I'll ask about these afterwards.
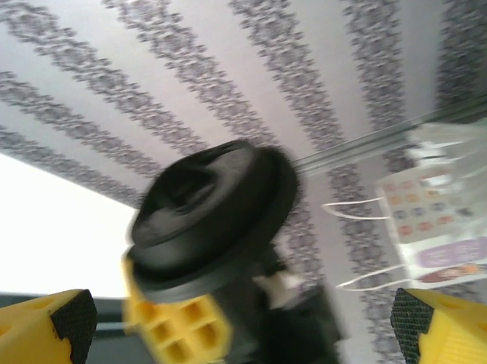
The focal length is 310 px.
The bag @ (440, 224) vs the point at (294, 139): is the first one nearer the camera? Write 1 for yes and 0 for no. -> 1
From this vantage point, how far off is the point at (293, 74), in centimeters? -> Looking through the camera, the point at (293, 74) is about 54.1 centimetres away.
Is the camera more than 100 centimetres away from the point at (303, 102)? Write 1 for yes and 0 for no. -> 0
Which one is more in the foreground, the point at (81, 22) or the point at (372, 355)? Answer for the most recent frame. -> Of the point at (81, 22) and the point at (372, 355), the camera is closer to the point at (81, 22).
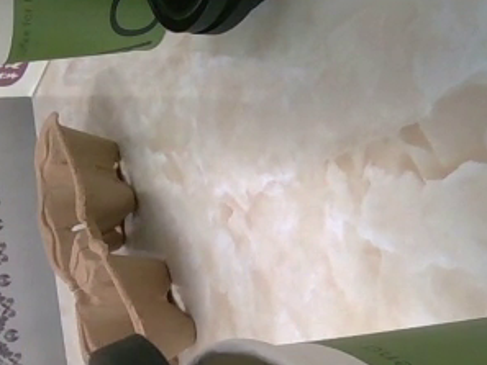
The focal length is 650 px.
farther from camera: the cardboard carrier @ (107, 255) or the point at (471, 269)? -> Given the cardboard carrier @ (107, 255) and the point at (471, 269), the farther one from the lens is the cardboard carrier @ (107, 255).
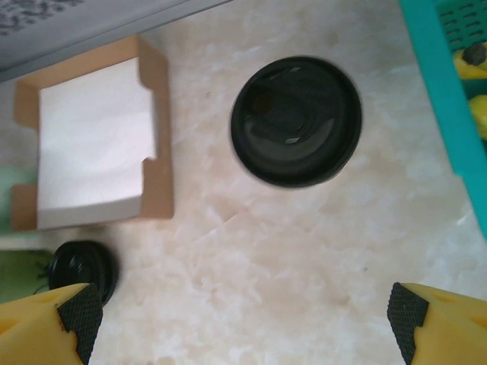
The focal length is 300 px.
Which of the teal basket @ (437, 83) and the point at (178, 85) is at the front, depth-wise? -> Weighing the teal basket @ (437, 83) against the point at (178, 85) for camera distance, the nearer is the teal basket @ (437, 83).
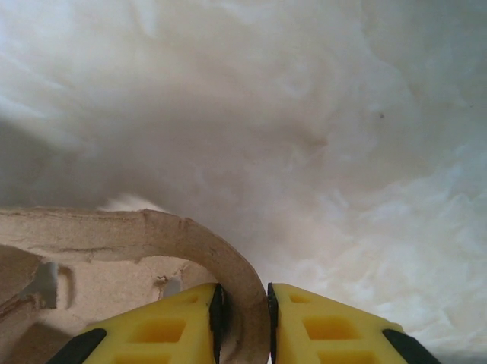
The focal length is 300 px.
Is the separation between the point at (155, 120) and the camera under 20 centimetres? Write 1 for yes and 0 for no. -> 1
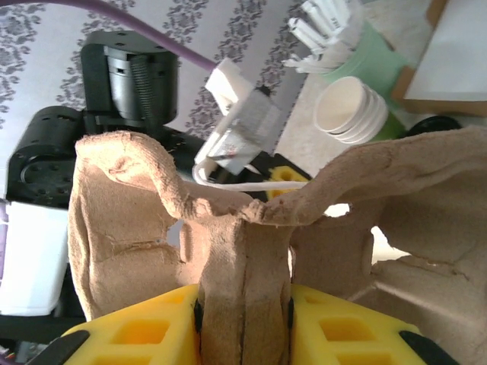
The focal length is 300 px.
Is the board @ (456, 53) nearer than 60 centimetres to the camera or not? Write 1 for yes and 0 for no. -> 1
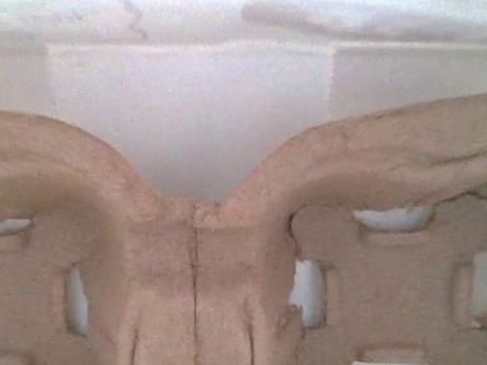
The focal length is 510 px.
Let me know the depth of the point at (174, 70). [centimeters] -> The point at (174, 70) sits 14.2 centimetres from the camera.
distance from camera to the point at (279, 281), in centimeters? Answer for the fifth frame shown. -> The range from the camera to the point at (279, 281) is 7.6 centimetres.
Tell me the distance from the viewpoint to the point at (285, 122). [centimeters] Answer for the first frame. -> The point at (285, 122) sits 65.6 centimetres from the camera.
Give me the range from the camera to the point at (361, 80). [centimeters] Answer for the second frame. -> In camera coordinates, the point at (361, 80) has a depth of 24.4 centimetres.
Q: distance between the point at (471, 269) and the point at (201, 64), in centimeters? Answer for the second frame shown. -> As the crow flies, the point at (471, 269) to the point at (201, 64) is 19.3 centimetres.
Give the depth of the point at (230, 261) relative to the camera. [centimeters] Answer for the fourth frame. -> The range from the camera to the point at (230, 261) is 7.9 centimetres.
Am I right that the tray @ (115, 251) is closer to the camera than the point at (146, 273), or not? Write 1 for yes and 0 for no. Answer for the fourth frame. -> 1
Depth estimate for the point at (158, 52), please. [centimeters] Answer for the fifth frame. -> Looking through the camera, the point at (158, 52) is about 21.0 centimetres away.
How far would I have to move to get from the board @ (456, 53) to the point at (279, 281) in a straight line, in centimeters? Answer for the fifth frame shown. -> As the crow flies, the board @ (456, 53) to the point at (279, 281) is 54.4 centimetres.
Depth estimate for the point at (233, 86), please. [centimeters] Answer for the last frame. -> The z-distance from the camera to the point at (233, 86) is 14.4 centimetres.
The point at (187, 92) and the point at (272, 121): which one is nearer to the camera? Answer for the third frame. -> Comparing how far the point at (187, 92) and the point at (272, 121) are from the camera, the nearer is the point at (272, 121).
